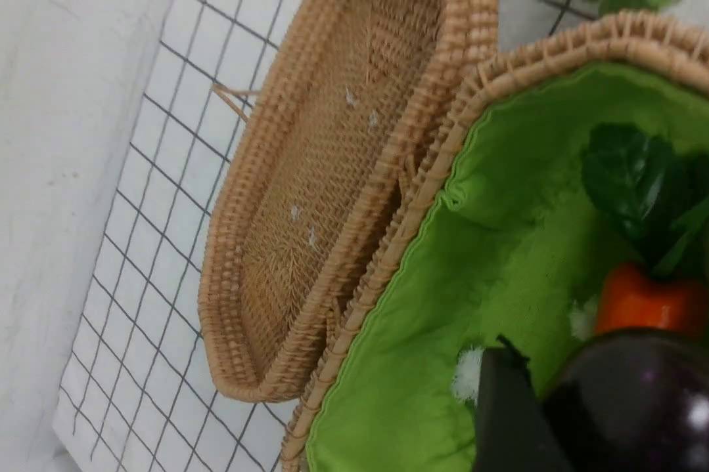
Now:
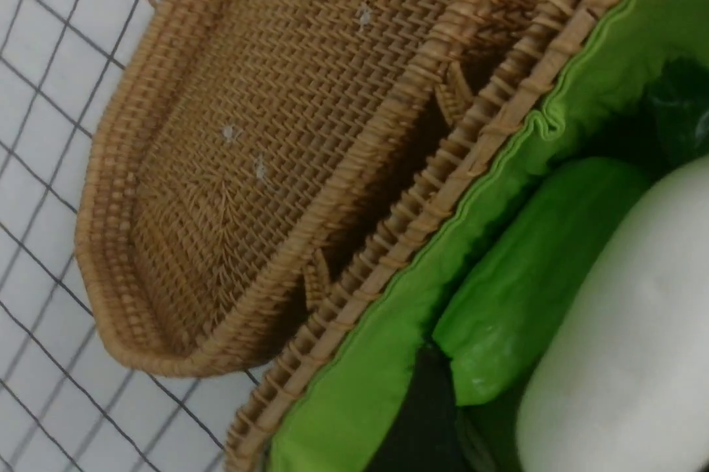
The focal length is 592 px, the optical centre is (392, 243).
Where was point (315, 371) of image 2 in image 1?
[325, 390]
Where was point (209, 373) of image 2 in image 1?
[276, 398]
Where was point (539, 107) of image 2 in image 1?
[443, 188]
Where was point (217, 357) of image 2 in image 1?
[277, 385]
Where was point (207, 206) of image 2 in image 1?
[282, 268]
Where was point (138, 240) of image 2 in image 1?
[243, 298]
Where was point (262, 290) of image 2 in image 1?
[298, 332]
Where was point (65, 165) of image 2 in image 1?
[198, 243]
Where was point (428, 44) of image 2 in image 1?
[387, 147]
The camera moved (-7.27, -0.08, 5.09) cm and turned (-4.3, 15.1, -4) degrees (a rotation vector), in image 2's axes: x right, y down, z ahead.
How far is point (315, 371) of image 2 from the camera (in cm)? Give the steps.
In image 1: (325, 390)
Lens distortion: small
With the camera's turn undone = (325, 390) rotated by (4.3, -15.1, 4) degrees = (151, 341)
Disparity in x = 151 - 315 = -164 px
Pixels from centre = 151 - 392 = -241 px
Depth = (focal length * move right - pixels from centre * move ahead) / disparity = (592 * (-7.27) - (-241) * 5.09) / (-164) = (-4303.84 - (-1226.69)) / (-164) = -3077.15 / (-164) = 18.8 cm
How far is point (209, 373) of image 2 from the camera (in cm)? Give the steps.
In image 1: (276, 398)
Lens distortion: small
With the camera's turn undone = (276, 398) rotated by (4.3, -15.1, 4) degrees = (94, 349)
Disparity in x = 94 - 209 = -115 px
Pixels from centre = 94 - 392 = -298 px
Depth = (focal length * move right - pixels from centre * move ahead) / disparity = (592 * (-7.27) - (-298) * 5.09) / (-115) = (-4303.84 - (-1516.82)) / (-115) = -2787.02 / (-115) = 24.2 cm
